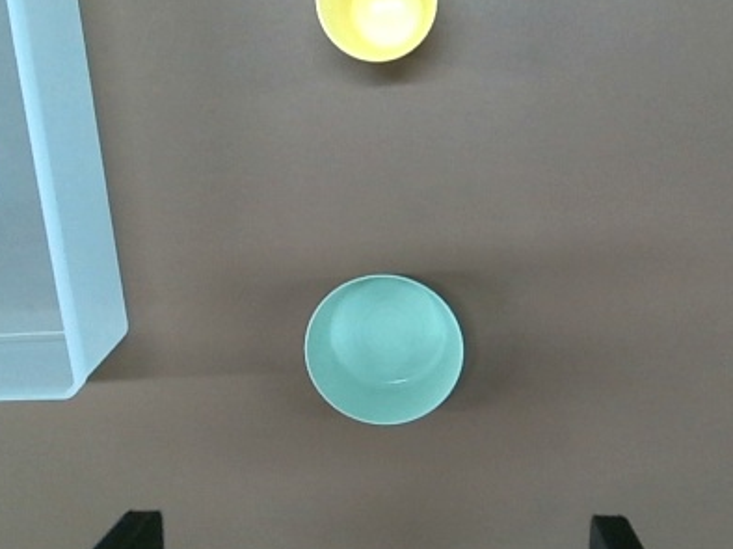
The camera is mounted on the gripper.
Input: I'd like the distance from the camera to the point at (17, 456).
Output: 653 millimetres
Input: How far away does the point at (672, 187) sit from the point where this was shot?
Output: 535 millimetres
Input: 760 millimetres — is the point at (84, 36) closer than that to the camera? True or false?
Output: true
Input: depth of the point at (661, 265)
Output: 552 millimetres
